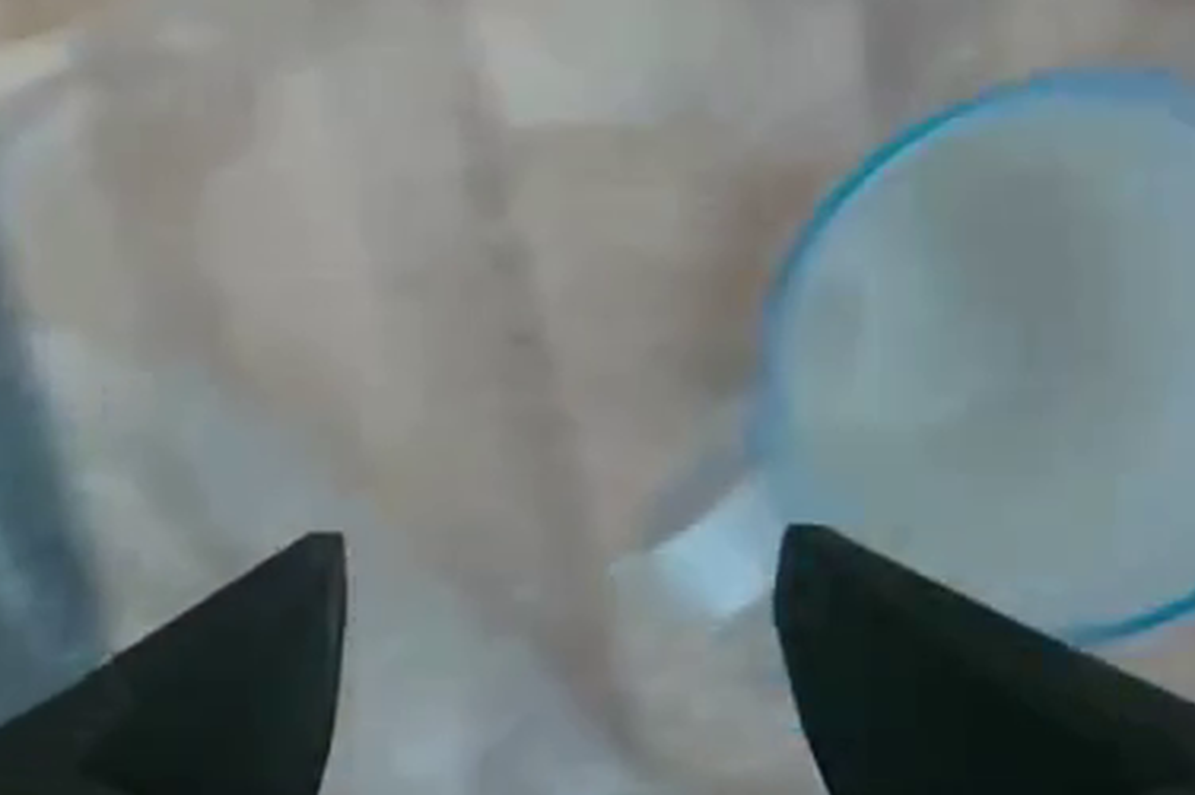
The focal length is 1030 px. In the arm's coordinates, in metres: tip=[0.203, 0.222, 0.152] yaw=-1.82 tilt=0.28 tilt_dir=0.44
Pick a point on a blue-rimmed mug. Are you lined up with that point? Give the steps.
Blue-rimmed mug: pixel (1069, 354)
Going straight down, the gripper lands at: (614, 377)
Gap right in the picture ≈ 0.105 m
Gap up in the picture ≈ 0.008 m
Picture right, in the arm's axes = (cos(yaw), sin(yaw)) = (cos(-1.82), sin(-1.82)) = (-0.247, -0.969)
Picture up, in the arm's axes = (-sin(yaw), cos(yaw)) = (0.969, -0.247)
Move = gap right × picture right + gap up × picture up = 0.105 × (-0.247, -0.969) + 0.008 × (0.969, -0.247) = (-0.018, -0.104) m
Target = tip + move = (0.203, 0.222) + (-0.018, -0.104) = (0.185, 0.118) m
Distance to move = √((-0.018)² + (-0.104)²) = 0.106 m
Lined up (within 0.02 m)? 0.106 ≥ 0.02, so no
